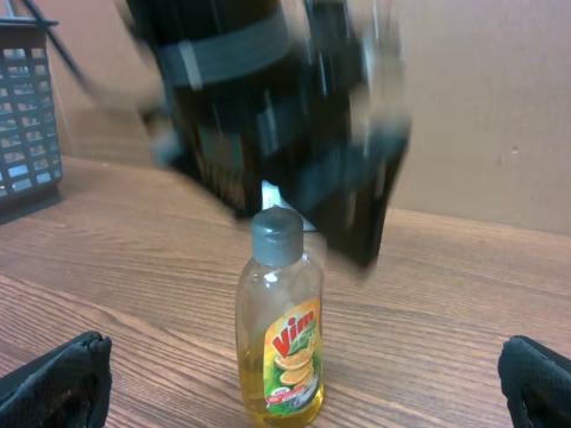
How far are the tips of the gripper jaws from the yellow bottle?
13.7cm
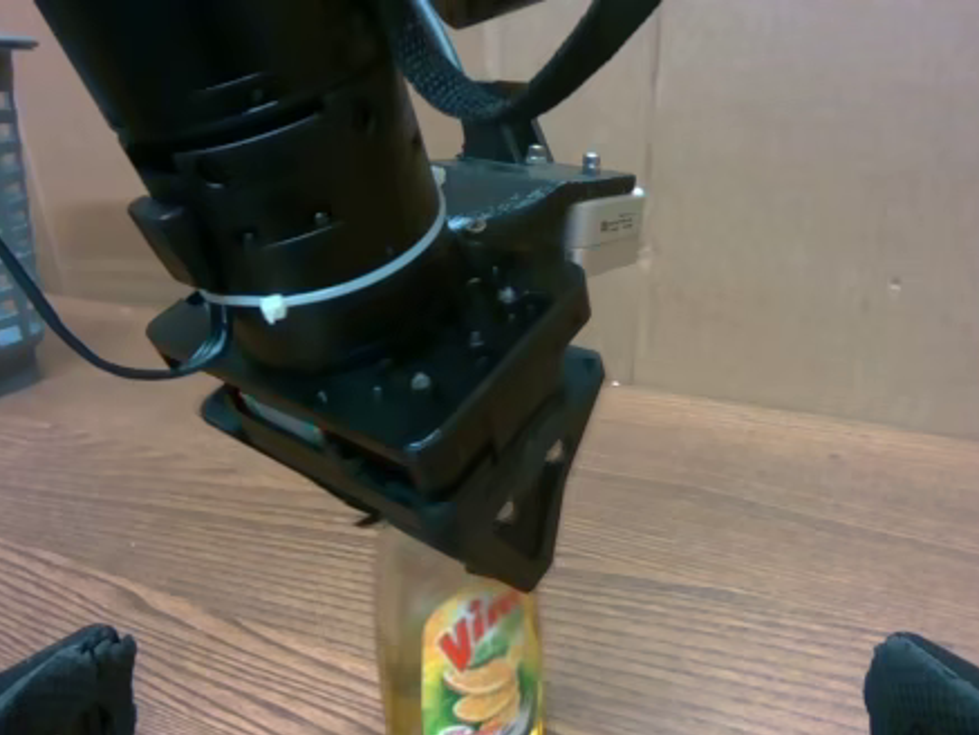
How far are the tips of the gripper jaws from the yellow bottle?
14.5cm
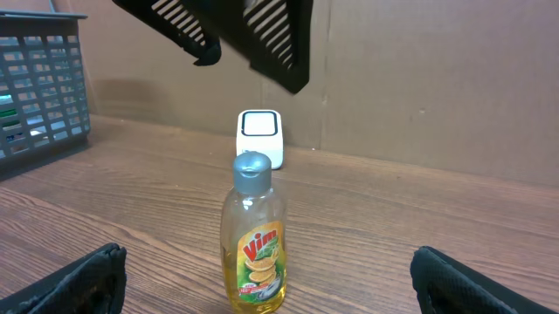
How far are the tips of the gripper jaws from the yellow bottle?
13.5cm
